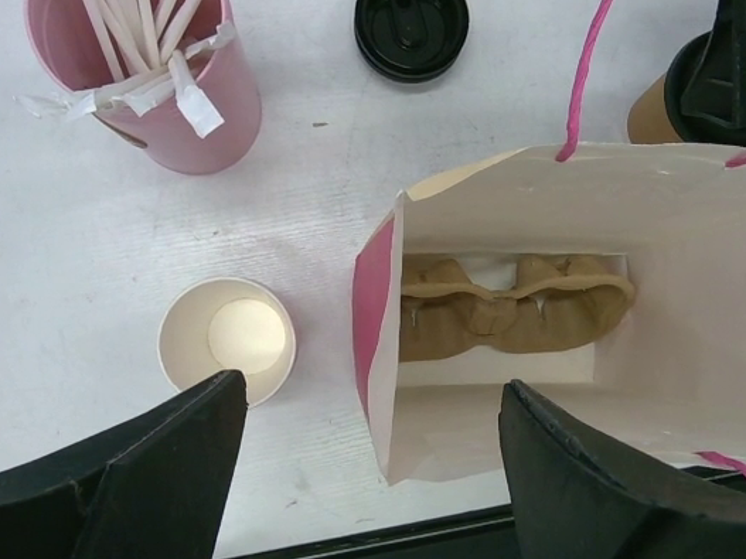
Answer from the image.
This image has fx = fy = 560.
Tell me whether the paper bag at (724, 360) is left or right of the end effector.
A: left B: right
B
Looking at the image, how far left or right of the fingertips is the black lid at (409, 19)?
right: 16 mm
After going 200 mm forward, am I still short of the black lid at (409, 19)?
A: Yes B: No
A
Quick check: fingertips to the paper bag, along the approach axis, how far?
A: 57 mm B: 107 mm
B
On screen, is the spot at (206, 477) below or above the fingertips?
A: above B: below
B
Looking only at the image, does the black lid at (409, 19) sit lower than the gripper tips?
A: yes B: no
B
